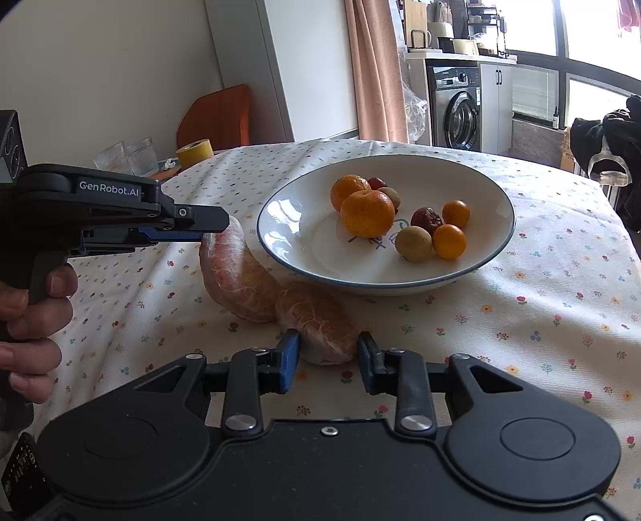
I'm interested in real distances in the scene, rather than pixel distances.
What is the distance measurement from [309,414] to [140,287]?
21.9cm

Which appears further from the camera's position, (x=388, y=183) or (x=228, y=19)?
(x=228, y=19)

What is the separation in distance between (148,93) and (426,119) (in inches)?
54.73

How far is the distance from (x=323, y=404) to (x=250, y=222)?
21.8 cm

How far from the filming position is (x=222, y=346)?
189mm

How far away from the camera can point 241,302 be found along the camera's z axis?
0.181 m

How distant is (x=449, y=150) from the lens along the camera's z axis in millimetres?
418

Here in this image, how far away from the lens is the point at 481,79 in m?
1.559

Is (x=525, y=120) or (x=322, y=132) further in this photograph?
(x=525, y=120)

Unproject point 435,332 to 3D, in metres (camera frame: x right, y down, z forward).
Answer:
(0.065, 0.042, 0.172)

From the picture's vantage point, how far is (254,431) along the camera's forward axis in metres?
0.054

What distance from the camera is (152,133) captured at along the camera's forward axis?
3.736ft

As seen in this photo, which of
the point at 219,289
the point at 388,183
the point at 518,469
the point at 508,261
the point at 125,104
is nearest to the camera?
the point at 518,469

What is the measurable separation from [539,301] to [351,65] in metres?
1.223

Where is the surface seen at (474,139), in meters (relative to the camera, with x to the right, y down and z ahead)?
(0.990, -0.850, 1.737)

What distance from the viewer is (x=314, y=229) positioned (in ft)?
0.894

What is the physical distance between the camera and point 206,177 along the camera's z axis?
45.3 cm
